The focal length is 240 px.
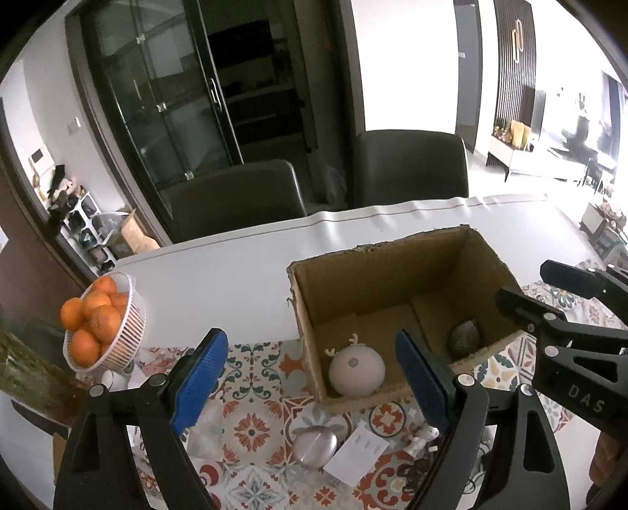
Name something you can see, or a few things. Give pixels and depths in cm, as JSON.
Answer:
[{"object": "open cardboard box", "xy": [345, 263], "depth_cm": 25.8}, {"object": "white card", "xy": [355, 455], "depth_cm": 22.2}]

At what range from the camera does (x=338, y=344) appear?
0.328 metres

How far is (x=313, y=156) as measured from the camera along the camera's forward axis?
4.844 ft

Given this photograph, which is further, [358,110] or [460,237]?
[358,110]

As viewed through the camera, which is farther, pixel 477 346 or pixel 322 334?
pixel 322 334

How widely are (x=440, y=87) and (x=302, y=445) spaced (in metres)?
1.564

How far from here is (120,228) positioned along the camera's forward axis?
1.216 metres

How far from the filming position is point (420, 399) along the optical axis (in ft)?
0.252

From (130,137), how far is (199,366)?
1.667 meters

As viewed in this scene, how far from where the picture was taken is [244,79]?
201.9 centimetres

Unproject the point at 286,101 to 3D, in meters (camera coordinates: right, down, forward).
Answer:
(-0.285, -1.919, 2.306)

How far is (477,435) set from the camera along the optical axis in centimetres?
4.4

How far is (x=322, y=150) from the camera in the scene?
1.437 metres

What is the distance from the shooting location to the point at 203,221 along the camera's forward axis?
1.932ft

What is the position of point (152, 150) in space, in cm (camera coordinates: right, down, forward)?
(-100.8, -73.7, 115.1)

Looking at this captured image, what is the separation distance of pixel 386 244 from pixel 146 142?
1.590 metres

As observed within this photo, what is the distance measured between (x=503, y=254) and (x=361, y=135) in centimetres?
50.0

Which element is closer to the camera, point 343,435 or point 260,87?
point 343,435
